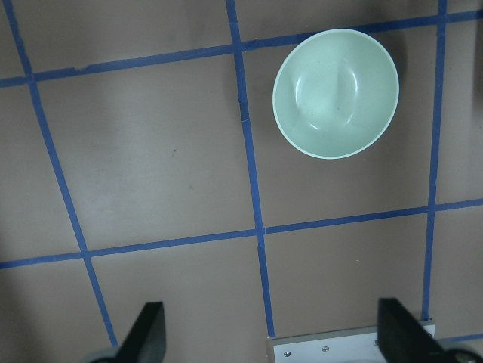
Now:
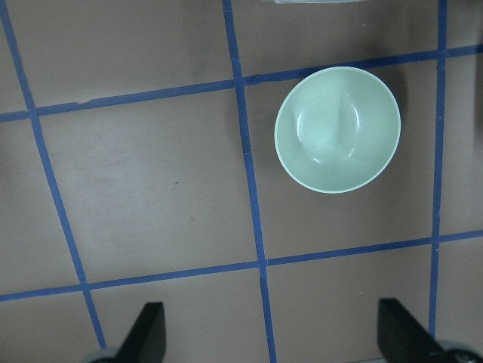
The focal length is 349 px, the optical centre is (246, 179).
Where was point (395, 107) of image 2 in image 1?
[394, 72]
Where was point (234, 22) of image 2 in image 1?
out of view
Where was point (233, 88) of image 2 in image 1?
[232, 54]
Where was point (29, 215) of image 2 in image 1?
[29, 182]
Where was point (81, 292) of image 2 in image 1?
[81, 259]
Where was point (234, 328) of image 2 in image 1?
[232, 295]
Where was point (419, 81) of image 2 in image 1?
[419, 47]
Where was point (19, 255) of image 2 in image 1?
[20, 223]
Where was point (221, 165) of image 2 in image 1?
[219, 133]
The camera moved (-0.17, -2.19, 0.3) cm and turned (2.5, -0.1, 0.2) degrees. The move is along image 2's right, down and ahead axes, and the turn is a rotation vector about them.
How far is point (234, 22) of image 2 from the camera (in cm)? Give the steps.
Same point in image 1: out of view, so can't triangulate
Depth by eye ≈ 39.1 cm
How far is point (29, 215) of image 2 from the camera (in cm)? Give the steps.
Same point in image 1: (29, 182)
Lens distortion: small
Without the rotation = (29, 182) rotated by (-2.5, 0.1, -0.2) degrees = (30, 198)
Disparity in y = 198 - 215 = -17 px
Pixels from centre = 198 - 179 = 19 px
Depth = (focal length * move down - pixels from centre * move ahead) / disparity = (349 * (-2.19) - 19 * 0.3) / (-17) = (-764.31 - 5.7) / (-17) = -770.01 / (-17) = 45.3 cm
